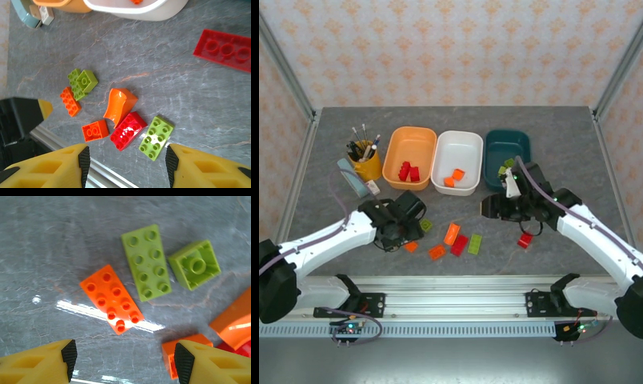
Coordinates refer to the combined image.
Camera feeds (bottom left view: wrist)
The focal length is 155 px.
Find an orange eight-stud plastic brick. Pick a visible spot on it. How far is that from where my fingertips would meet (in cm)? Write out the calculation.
Where the fingertips would meet: at (125, 347), depth ≈ 9.4 cm
Orange eight-stud plastic brick: at (112, 298), depth ≈ 14.0 cm
Ahead = object depth - fingertip depth = 14.0 - 9.4 = 4.6 cm
Right of the fingertips ≈ -1.2 cm
Down from the fingertips ≈ -2.7 cm
Straight-line distance = √(ahead² + right² + down²) = √(4.6² + (-1.2)² + (-2.7)²) = 5.5 cm
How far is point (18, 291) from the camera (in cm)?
13.7
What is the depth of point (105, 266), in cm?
14.2
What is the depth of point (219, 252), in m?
0.153
